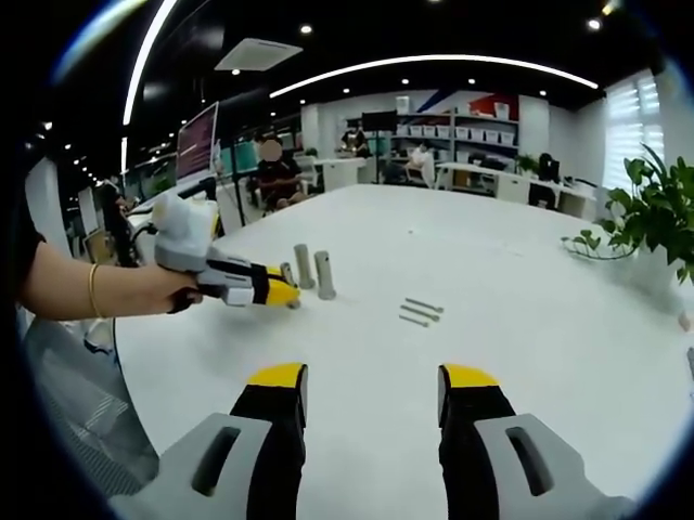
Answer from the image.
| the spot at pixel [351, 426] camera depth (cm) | 15.4 |
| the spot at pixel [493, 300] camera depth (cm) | 28.5 |
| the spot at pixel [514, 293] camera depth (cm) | 29.6 |
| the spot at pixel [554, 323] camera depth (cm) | 22.5 |
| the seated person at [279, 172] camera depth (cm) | 235.3 |
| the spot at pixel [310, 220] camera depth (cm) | 63.0 |
